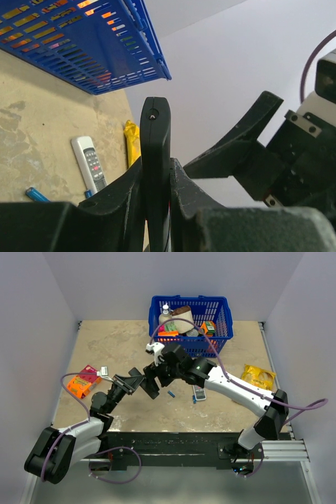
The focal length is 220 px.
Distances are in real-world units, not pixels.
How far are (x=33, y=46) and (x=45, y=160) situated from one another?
0.569 ft

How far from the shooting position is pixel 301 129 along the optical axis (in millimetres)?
199

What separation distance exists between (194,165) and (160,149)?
12.1 cm

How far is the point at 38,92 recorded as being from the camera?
367mm

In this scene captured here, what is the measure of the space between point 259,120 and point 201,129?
2.072 ft

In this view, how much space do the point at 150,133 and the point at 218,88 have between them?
31.47 inches

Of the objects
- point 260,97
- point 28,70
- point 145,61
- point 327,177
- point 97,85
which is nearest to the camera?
point 327,177

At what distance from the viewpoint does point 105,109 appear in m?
0.621

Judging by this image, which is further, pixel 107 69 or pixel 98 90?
pixel 98 90

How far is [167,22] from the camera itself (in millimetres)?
852

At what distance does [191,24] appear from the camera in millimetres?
911

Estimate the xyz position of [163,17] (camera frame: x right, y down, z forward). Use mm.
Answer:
(-18, -410, 812)

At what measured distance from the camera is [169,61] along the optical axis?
908 mm

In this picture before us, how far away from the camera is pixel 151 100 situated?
104mm

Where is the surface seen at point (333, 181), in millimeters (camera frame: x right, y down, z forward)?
(132, 44, 169)

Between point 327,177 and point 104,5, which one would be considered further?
point 104,5

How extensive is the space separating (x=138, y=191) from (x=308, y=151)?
6.35 inches

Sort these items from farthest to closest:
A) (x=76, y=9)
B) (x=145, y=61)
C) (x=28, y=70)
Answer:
1. (x=145, y=61)
2. (x=28, y=70)
3. (x=76, y=9)

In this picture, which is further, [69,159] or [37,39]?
[69,159]

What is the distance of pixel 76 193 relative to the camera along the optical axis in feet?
1.211

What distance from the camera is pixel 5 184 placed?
25.3 cm

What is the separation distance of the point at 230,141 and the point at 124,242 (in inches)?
6.14

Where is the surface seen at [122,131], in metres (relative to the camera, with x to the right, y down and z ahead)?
(-0.144, 0.016, 0.686)
